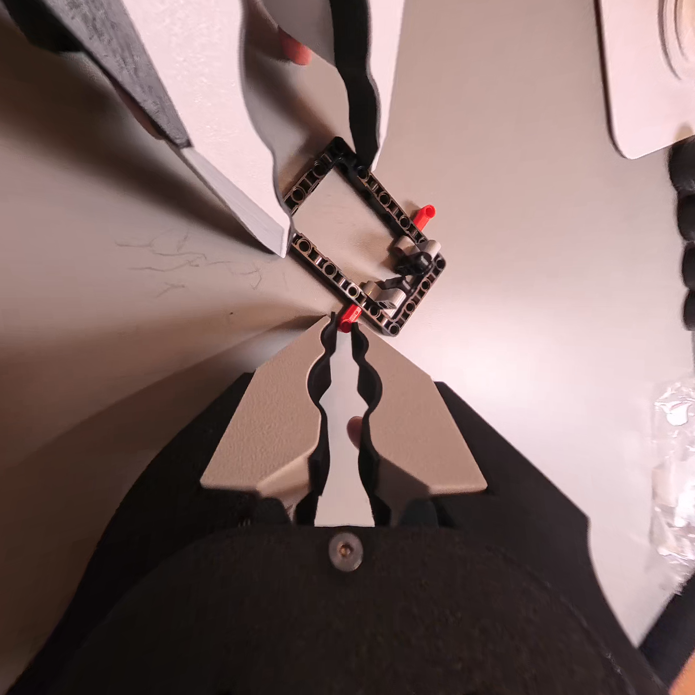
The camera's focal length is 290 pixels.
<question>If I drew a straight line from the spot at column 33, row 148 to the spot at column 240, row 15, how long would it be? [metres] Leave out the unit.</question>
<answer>0.096</answer>
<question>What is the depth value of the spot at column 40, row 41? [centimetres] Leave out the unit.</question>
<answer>6.9</answer>
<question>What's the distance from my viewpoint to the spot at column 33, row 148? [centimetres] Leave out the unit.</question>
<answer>10.4</answer>
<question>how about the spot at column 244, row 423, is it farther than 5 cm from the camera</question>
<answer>Yes.</answer>
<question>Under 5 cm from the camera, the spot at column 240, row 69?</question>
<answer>No.</answer>
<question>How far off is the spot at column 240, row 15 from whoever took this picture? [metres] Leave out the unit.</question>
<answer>0.067</answer>
